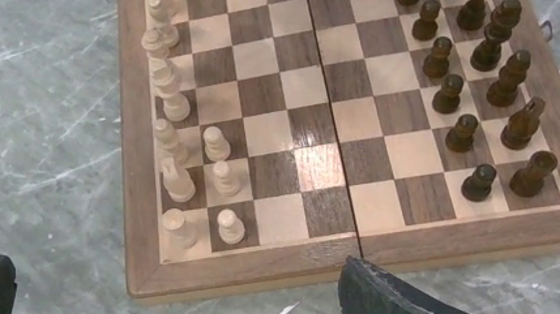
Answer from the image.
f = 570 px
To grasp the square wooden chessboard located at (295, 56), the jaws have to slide right.
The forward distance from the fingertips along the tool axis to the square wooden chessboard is 25.0 cm.
